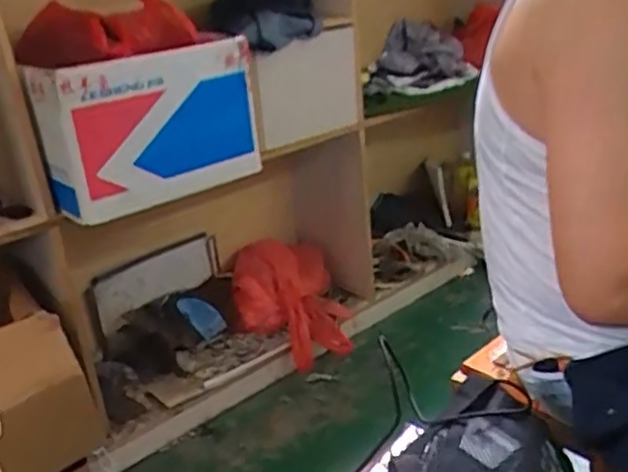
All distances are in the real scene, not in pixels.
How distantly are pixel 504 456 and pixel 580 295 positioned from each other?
0.210m

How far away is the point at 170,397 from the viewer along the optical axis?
1582 millimetres

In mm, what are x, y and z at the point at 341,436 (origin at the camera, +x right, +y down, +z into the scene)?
(62, 444, 1480)

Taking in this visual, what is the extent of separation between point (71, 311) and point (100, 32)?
561 mm

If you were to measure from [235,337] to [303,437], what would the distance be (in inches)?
13.25

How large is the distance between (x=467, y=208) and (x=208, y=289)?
3.007 ft

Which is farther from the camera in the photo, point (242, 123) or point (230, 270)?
point (230, 270)

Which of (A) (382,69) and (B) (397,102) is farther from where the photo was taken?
(A) (382,69)

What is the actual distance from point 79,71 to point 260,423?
87.7 cm

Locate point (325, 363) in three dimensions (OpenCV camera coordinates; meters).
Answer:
(0.032, 0.342, 1.784)

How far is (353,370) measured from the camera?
1763mm

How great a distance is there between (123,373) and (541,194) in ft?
3.982

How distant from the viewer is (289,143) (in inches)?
63.85

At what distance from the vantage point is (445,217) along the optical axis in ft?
6.986

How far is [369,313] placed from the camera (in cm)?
188.5

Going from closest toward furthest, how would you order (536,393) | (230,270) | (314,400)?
(536,393) → (314,400) → (230,270)

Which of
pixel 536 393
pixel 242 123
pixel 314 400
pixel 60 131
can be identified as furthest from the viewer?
pixel 314 400

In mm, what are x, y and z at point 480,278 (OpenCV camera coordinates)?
(506, 129, 2033)

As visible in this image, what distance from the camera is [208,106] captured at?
3.959 feet

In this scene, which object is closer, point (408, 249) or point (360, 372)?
point (360, 372)

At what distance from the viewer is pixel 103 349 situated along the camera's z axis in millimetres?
1630

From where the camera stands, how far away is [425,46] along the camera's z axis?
1940 millimetres

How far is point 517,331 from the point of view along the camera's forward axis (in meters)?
0.844
